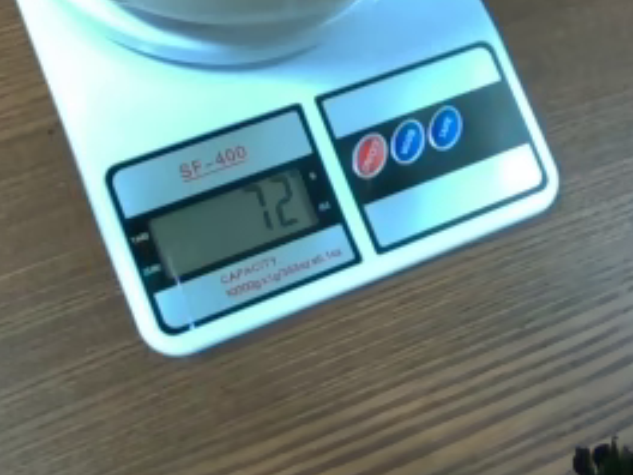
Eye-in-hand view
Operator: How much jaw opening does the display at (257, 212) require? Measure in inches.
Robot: 0.8 inches.
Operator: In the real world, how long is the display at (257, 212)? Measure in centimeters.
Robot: 5.1 centimeters.
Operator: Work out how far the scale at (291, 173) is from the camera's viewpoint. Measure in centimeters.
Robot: 25.2 centimeters.
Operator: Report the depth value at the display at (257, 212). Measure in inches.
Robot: 9.7 inches.
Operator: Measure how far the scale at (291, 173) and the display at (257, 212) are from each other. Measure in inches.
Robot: 0.7 inches.
